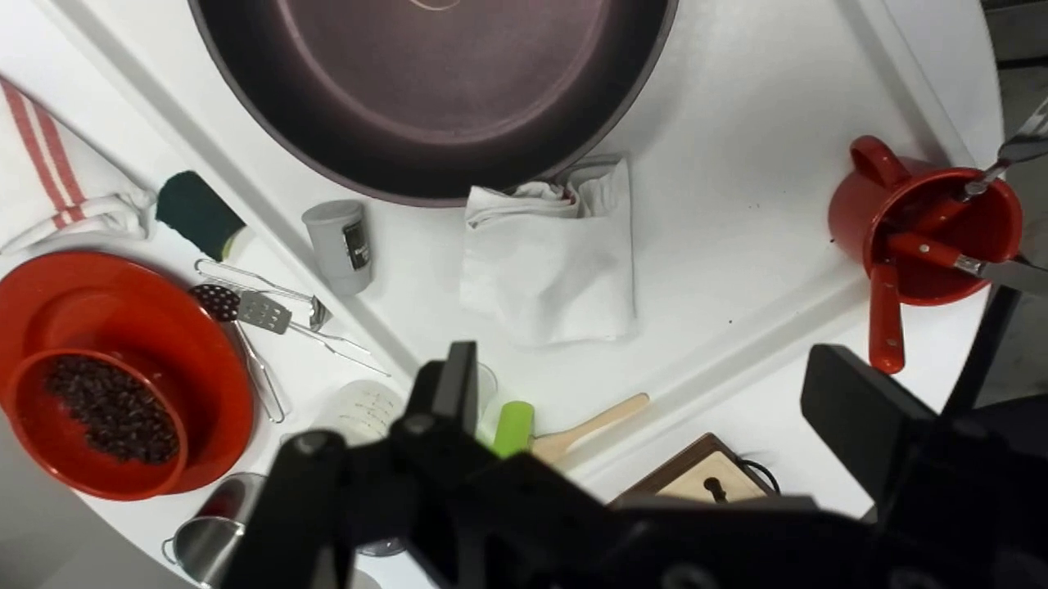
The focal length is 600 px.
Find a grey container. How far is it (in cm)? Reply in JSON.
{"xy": [340, 246], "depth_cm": 46.8}
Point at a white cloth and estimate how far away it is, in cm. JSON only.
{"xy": [556, 277], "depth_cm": 41.9}
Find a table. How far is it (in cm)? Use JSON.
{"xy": [770, 413], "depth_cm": 51.9}
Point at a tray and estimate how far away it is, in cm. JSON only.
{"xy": [713, 204], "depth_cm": 45.8}
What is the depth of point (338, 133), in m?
0.450
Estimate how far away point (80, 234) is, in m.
0.515
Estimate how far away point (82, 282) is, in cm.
52.6
